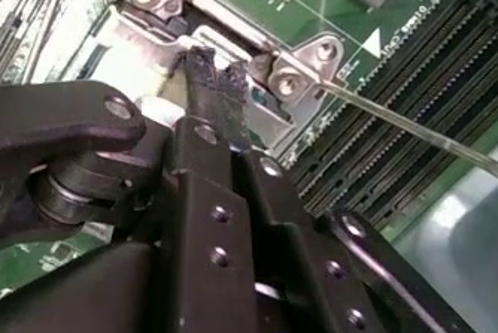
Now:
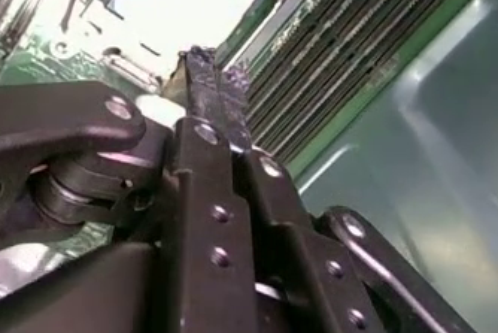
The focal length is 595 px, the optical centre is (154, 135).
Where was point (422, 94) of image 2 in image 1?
[457, 249]
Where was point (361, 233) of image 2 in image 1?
on the gripper
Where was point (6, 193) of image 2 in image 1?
on the gripper
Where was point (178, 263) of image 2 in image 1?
on the gripper
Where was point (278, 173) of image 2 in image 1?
on the gripper
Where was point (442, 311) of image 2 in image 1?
on the gripper
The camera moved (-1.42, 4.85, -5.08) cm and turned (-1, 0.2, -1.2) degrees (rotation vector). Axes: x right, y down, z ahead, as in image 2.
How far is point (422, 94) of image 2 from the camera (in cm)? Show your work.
In image 1: (457, 249)
Lens distortion: small
With the camera's turn undone = (457, 249) rotated by (1, -0.2, 1.2) degrees = (451, 244)
Parallax in y = 244 - 94 = 150 px
Pixels from centre = 244 - 135 = 109 px
Depth = (focal length * move down - pixels from centre * move ahead) / parallax = (595 * 4.85 - 109 * (-5.08)) / 150 = (2885.75 - (-553.72)) / 150 = 3439.47 / 150 = 22.9 cm
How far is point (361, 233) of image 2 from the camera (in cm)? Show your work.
In image 1: it moves with the camera, so can't triangulate
Depth by eye ≈ 11.6 cm
